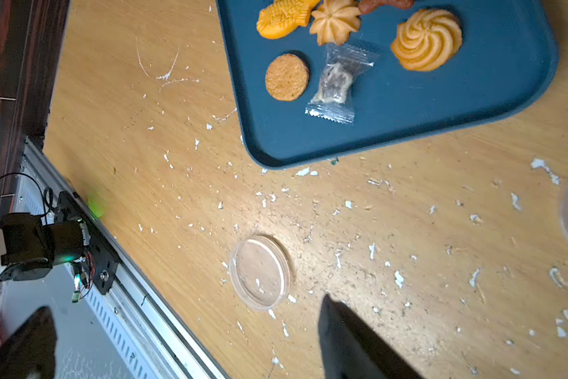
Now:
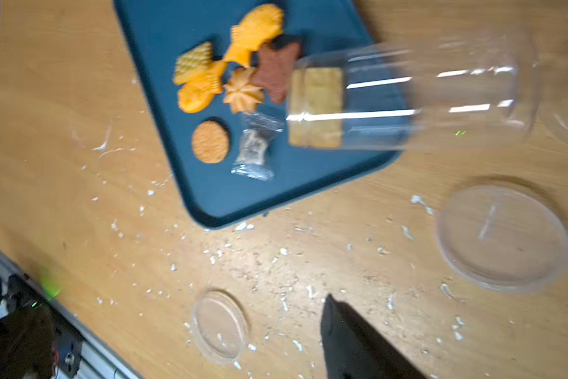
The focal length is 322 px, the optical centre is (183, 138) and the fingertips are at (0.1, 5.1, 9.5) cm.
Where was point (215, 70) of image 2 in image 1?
out of view
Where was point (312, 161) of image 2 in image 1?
[405, 105]
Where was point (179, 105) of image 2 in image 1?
[257, 28]
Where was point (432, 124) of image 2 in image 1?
out of view
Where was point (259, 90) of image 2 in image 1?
[356, 16]
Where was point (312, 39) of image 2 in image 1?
out of view
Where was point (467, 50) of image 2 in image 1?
out of view
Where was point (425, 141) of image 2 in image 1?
[567, 94]
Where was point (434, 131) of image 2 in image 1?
out of view
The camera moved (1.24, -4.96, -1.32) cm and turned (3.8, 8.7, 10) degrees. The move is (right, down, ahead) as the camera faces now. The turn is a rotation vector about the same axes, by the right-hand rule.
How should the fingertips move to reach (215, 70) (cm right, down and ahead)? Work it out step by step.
Same point in image 1: out of view, so can't triangulate
Depth by eye ≈ 32.0 cm
Right of the camera ≈ 3.2 cm
Down from the camera ≈ -6.3 cm
From the fingertips = (right, down, depth) - fingertips = (3.2, -6.3, 32.0) - (0.1, 5.1, 9.5) = (3.1, -11.4, 22.5) cm
Between the fingers? no
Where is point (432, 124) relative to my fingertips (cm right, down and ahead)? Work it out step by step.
Same point in image 1: out of view, so can't triangulate
Depth by eye ≈ 23.5 cm
Right of the camera = (x - centre x) × depth / focal length = (432 - 183) × 23.5 / 322 = 18.2 cm
Down from the camera = (y - centre y) × depth / focal length = (124 - 138) × 23.5 / 322 = -1.0 cm
From the fingertips = (right, down, depth) - fingertips = (18.2, -1.0, 23.5) - (0.1, 5.1, 9.5) = (18.1, -6.1, 14.0) cm
Between the fingers? no
